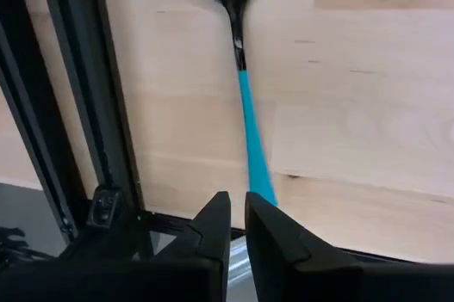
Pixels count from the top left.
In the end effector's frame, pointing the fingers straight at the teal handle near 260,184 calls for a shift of 2 cm to the right and 2 cm down.
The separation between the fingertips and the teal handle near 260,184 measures 7 cm.
